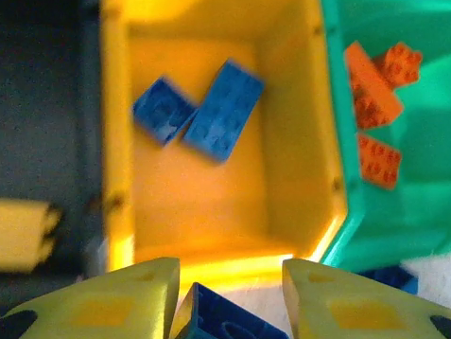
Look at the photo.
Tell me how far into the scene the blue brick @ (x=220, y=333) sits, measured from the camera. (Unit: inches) 3.2 in
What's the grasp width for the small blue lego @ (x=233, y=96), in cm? 3.1 cm
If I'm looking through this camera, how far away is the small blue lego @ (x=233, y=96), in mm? 247 mm
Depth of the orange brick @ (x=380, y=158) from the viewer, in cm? 28.9 cm
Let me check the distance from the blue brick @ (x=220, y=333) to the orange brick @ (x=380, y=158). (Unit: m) 0.242 m
